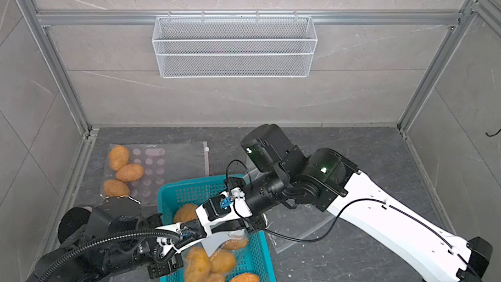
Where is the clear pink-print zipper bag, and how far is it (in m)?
(135, 172), 1.045 m
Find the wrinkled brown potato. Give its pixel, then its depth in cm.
(119, 154), 108.5 cm
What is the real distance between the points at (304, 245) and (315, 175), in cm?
52.3
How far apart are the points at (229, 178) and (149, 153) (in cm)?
63.2
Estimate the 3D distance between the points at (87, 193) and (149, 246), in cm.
61.4
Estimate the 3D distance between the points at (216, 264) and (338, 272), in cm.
33.2
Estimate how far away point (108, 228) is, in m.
0.45
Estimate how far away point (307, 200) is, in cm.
48.3
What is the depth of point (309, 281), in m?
0.88
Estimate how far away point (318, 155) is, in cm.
50.5
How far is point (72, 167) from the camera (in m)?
1.18
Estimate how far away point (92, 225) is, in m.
0.46
